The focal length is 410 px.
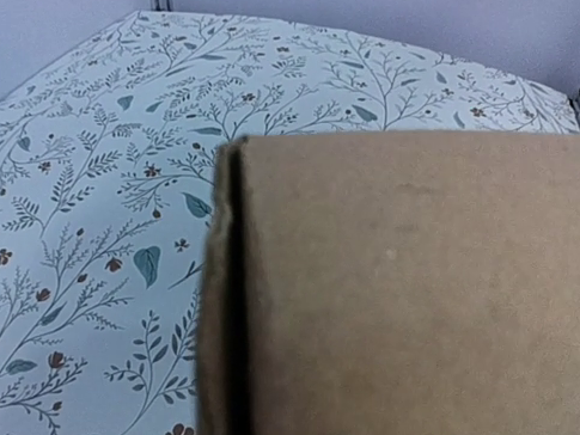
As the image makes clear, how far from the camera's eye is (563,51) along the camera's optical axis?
483mm

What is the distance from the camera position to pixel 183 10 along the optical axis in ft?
2.220

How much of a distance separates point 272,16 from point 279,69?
24.4cm

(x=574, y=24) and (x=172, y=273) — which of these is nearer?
(x=172, y=273)

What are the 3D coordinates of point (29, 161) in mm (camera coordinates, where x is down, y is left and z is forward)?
(-57, 252, 338)

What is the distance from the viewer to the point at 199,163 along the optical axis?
334mm

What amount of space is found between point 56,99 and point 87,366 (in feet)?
1.135

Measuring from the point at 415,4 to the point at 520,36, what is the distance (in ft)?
0.534

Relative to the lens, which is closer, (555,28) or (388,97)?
(388,97)

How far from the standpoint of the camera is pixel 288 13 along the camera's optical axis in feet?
2.016

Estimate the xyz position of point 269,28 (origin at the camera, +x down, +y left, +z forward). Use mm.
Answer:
(-273, 25, 545)

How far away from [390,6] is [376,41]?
0.080 metres

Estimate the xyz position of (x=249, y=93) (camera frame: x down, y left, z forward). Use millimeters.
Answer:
(-130, 41, 413)

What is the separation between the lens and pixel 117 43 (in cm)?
52.0

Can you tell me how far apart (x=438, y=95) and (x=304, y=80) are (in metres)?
0.152

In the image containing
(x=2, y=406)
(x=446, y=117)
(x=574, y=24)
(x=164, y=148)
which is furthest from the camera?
(x=574, y=24)

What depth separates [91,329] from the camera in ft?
0.745

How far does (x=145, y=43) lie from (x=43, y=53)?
15.0cm

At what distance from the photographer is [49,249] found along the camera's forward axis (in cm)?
26.7

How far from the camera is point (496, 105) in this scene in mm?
424

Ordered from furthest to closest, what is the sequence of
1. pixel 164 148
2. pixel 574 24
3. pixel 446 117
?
pixel 574 24 > pixel 446 117 > pixel 164 148

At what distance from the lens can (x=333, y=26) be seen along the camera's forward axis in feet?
1.981

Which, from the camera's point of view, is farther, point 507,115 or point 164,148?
point 507,115
